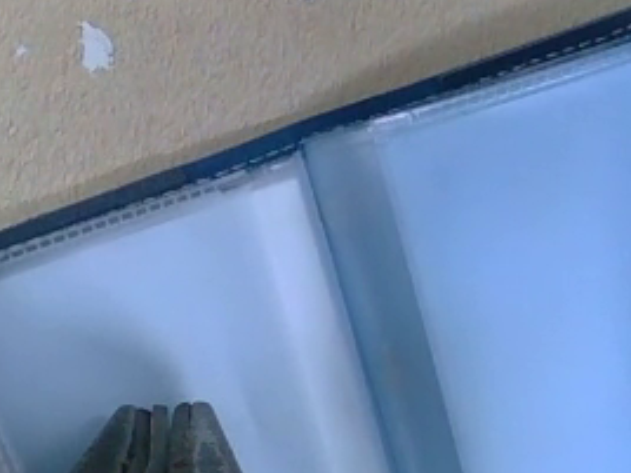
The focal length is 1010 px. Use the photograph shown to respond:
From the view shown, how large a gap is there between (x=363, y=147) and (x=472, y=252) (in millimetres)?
24

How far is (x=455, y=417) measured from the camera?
161 millimetres

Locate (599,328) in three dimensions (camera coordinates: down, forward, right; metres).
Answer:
(0.015, 0.167, 0.045)

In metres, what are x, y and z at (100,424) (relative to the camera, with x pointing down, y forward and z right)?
(0.028, 0.149, -0.033)

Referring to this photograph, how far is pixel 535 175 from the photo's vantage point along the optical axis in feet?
0.523

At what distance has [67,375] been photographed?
5.78 inches

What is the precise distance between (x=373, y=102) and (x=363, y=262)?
1.05 inches

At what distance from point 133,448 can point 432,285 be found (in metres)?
0.058

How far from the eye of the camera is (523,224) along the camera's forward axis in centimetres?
16.0

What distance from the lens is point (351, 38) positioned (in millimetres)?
163

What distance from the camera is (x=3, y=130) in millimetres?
145

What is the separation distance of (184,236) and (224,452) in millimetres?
44

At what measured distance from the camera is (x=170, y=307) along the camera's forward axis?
151mm

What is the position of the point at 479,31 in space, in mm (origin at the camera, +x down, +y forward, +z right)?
(-34, 172, 27)

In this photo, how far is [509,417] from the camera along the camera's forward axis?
0.164m

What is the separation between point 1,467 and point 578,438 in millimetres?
92

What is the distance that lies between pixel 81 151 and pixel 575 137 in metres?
0.076

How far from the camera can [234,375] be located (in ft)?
0.513
